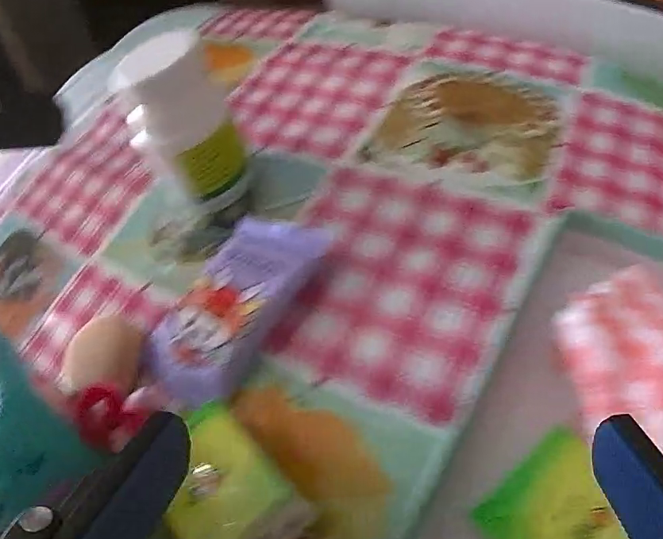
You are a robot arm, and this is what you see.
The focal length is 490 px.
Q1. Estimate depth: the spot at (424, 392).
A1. 197 millimeters.

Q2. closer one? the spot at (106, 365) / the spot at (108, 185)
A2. The spot at (106, 365).

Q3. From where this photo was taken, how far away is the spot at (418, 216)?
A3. 255 millimeters.

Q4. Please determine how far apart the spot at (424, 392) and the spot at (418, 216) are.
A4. 99 millimeters.

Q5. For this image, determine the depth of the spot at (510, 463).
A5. 168 millimeters.

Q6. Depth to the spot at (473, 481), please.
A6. 167 millimeters.

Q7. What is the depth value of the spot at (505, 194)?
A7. 250 millimeters.

